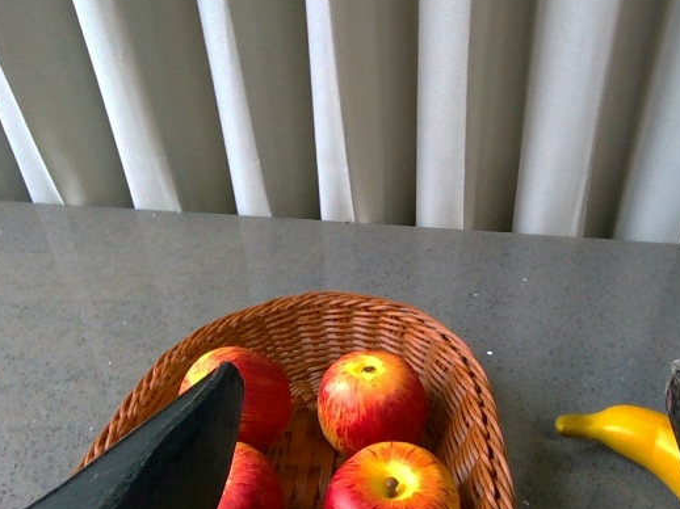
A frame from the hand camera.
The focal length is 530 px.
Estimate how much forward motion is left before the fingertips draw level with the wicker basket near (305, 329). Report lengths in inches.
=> The wicker basket near (305, 329) lies ahead of the gripper tips, along the gripper axis, by 11in.
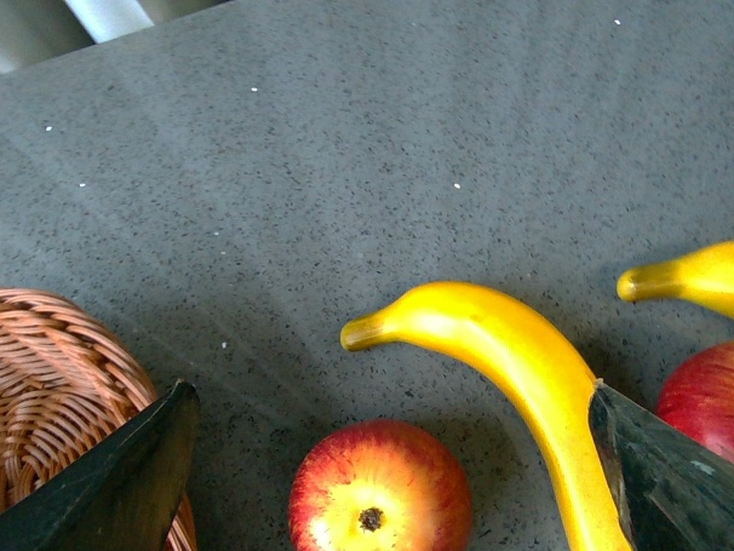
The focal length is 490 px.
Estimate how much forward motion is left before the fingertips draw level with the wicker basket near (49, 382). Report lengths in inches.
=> The wicker basket near (49, 382) lies ahead of the gripper tips, along the gripper axis, by 5in.
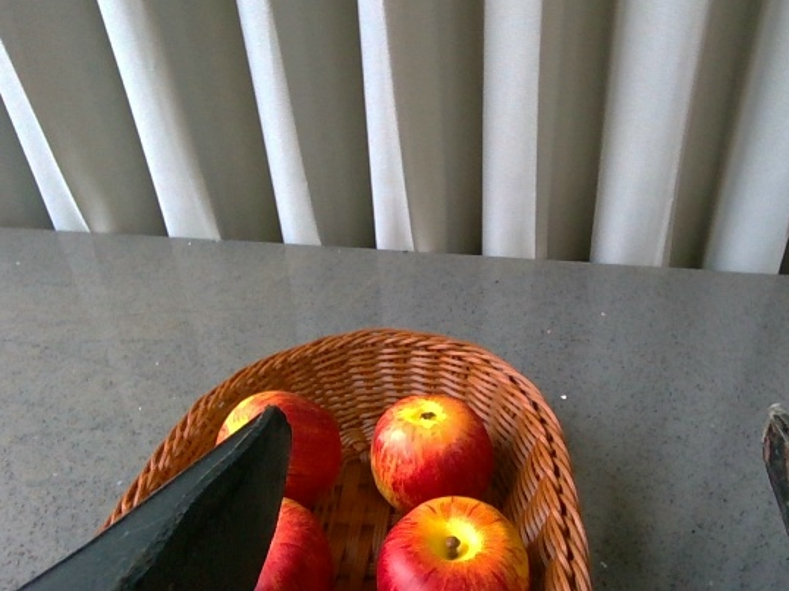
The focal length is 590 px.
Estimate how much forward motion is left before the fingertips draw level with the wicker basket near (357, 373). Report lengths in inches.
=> The wicker basket near (357, 373) lies ahead of the gripper tips, along the gripper axis, by 11in.
